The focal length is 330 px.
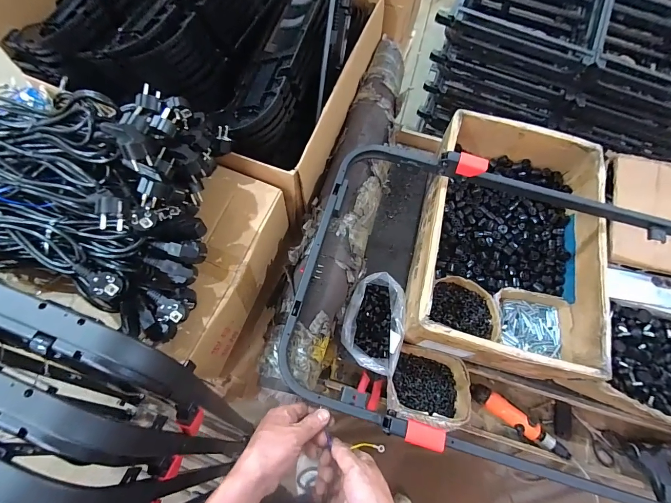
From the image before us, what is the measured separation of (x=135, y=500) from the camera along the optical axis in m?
0.442

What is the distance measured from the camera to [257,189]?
0.585 m

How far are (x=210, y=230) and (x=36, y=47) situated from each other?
41.5 cm

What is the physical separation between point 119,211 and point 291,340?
12.22 inches

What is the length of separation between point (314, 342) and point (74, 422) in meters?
0.322

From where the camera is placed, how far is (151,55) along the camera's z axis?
0.539 metres

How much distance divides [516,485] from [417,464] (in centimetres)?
36.8

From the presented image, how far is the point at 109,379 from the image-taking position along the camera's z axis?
38.3 centimetres

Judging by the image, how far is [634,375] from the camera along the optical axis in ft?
2.332

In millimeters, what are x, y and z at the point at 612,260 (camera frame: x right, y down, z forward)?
(625, 20, 748)

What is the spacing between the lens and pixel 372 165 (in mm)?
689

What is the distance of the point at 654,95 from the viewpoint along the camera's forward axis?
1376 mm

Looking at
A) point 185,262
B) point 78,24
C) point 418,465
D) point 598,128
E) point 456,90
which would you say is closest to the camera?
point 185,262

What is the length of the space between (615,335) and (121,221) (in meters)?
0.975

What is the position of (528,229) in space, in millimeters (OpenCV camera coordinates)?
(469, -53, 806)

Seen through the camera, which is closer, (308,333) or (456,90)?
(308,333)

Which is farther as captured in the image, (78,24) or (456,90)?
(456,90)

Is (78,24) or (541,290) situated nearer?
(78,24)

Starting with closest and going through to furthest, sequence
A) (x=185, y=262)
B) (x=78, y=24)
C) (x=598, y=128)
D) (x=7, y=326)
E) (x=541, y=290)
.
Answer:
(x=7, y=326)
(x=185, y=262)
(x=78, y=24)
(x=541, y=290)
(x=598, y=128)

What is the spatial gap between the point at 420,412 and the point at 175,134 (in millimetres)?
629

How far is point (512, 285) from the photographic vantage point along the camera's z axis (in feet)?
2.532

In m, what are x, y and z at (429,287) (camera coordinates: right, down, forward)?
(0.172, 0.065, 0.609)

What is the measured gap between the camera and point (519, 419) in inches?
27.14
